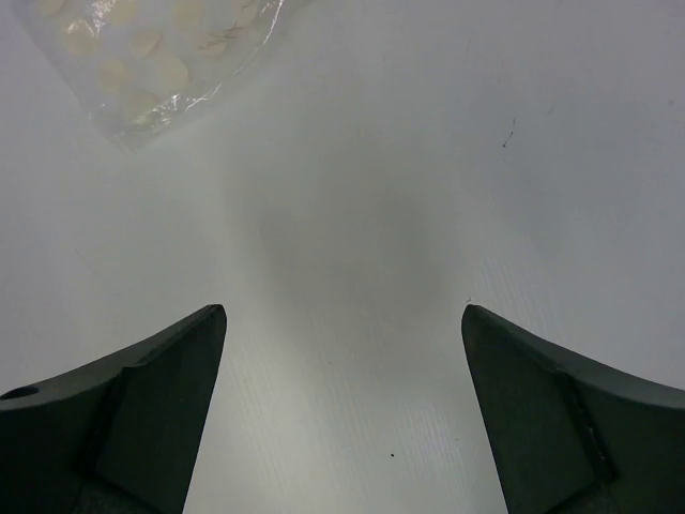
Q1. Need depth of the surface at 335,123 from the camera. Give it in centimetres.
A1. 32.8 centimetres

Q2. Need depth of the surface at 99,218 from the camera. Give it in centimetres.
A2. 34.5 centimetres

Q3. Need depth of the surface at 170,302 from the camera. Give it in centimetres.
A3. 34.0 centimetres

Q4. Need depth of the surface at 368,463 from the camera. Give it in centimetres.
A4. 32.6 centimetres

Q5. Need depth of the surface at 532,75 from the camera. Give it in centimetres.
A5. 31.5 centimetres

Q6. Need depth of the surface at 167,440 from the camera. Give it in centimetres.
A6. 10.3 centimetres

